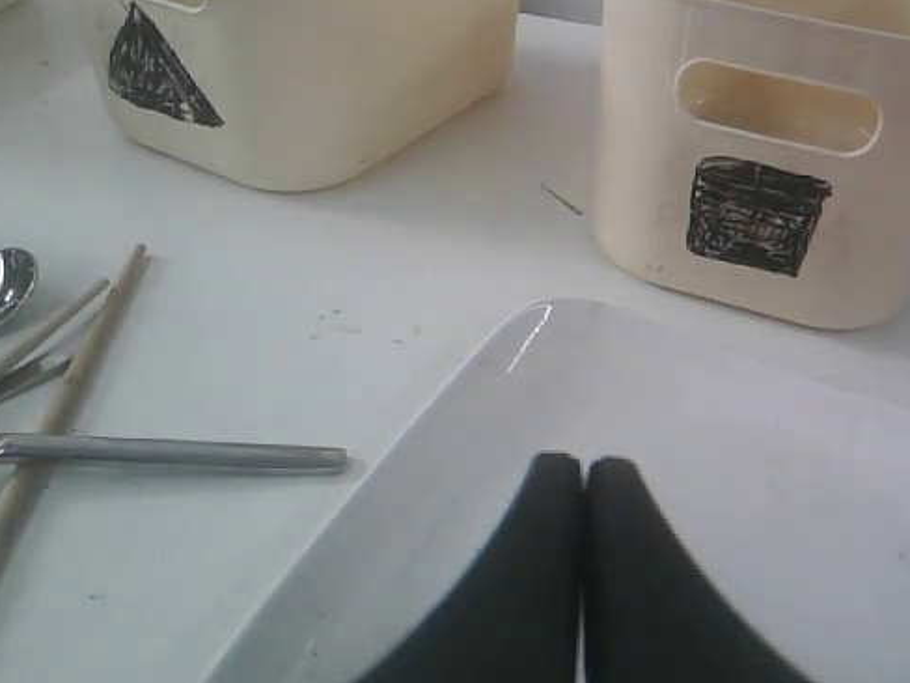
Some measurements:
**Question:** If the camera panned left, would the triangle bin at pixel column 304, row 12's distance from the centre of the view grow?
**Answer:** no

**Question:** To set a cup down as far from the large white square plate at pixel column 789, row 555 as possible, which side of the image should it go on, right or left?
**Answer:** left

